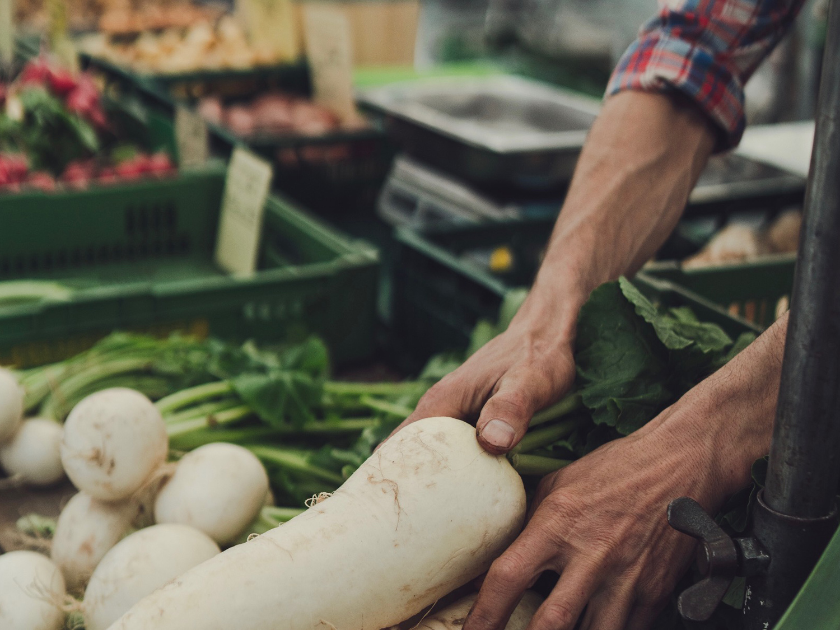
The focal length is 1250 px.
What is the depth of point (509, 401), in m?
1.05
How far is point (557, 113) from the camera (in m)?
2.12
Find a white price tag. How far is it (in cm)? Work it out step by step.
Pixel: (243, 213)
Opposite edges: (234, 273), (250, 152)
Size in the image = √((250 - 234)² + (273 - 152)²) = 122 px
Actual size ≈ 15.9 cm
Depth = focal length × actual size / size in the image = 1250 × 15.9 / 122 = 162.9 cm
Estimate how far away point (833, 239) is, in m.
0.89
